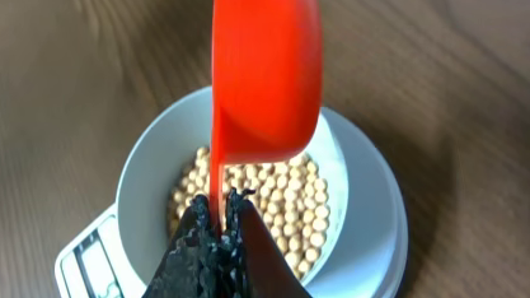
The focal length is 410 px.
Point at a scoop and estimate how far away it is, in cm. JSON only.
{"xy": [267, 33], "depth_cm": 10.0}
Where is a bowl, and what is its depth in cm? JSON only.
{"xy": [177, 134], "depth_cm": 24.8}
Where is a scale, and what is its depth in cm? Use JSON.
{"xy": [352, 288], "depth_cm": 20.0}
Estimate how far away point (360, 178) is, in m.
0.225
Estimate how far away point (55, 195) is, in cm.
34.9
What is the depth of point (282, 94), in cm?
9.8
